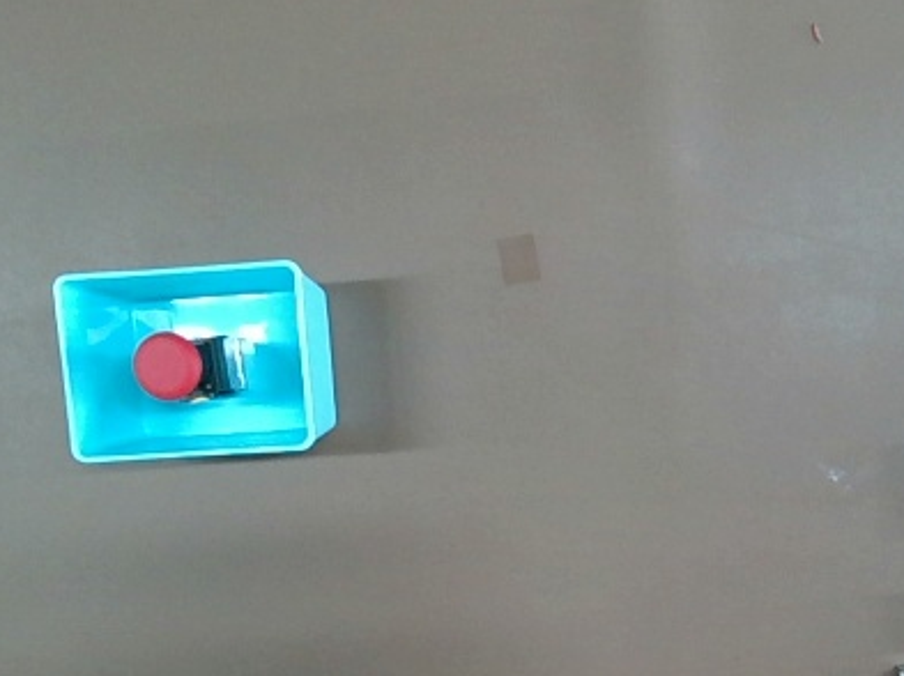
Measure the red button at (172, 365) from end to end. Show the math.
True size ≈ 3.7 cm
Edges: (134, 365), (201, 365)
Size in the image = 201 - 134 = 67 px
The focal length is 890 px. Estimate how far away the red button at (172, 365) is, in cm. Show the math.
Depth = focal length * true size / size in the image = 890 * 3.7 / 67 = 49.1 cm
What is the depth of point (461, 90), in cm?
55.8
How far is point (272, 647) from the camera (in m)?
0.60
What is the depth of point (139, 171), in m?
0.57
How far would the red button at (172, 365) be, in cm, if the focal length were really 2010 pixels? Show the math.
Depth = focal length * true size / size in the image = 2010 * 3.7 / 67 = 111.0 cm
